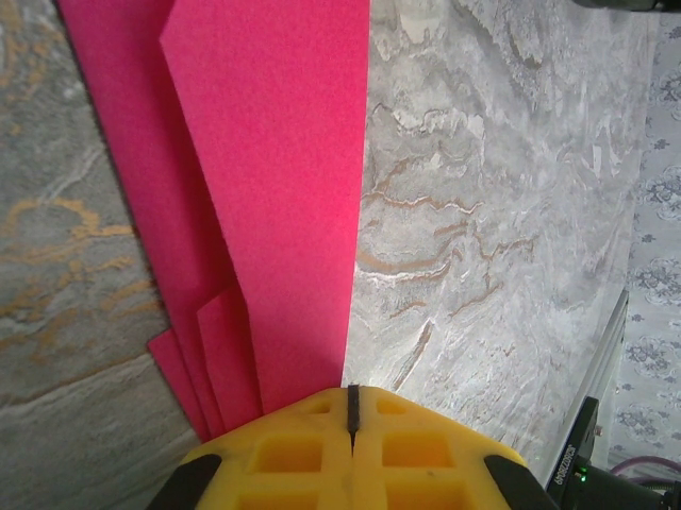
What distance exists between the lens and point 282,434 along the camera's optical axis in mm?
69

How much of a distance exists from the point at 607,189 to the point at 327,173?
1.078 ft

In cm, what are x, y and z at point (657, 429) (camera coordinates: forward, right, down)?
(60.0, 45.2, 25.3)

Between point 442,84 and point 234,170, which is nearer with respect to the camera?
point 234,170

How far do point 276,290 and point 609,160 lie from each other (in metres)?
0.34

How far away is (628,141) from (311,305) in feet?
1.35

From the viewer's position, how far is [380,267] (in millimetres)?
103

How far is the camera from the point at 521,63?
0.15 meters

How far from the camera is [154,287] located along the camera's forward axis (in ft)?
0.20

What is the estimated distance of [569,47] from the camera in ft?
0.65

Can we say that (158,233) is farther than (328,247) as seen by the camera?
No

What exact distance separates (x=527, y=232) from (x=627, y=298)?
1.559 feet

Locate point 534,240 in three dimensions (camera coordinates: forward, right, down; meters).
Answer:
(0.199, 0.090, -0.007)

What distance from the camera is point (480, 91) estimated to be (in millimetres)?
132

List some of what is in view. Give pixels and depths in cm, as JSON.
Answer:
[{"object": "stacked pink layers", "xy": [266, 191], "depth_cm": 6.6}]

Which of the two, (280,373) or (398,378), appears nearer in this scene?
(280,373)

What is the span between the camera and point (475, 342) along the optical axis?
159mm

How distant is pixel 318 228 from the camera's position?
76mm
